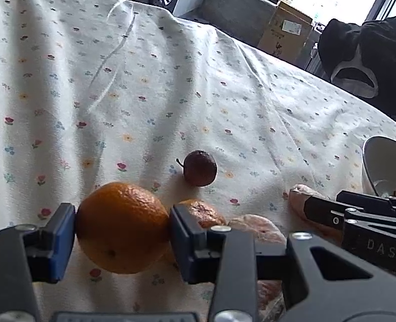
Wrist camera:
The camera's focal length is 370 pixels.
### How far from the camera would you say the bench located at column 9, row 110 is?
It's 24 centimetres away.

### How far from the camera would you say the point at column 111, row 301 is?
It's 18 centimetres away.

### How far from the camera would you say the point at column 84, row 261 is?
It's 19 centimetres away.

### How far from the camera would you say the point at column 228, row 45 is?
It's 49 centimetres away.

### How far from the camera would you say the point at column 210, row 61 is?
It's 43 centimetres away.

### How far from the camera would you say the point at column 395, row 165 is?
It's 40 centimetres away.

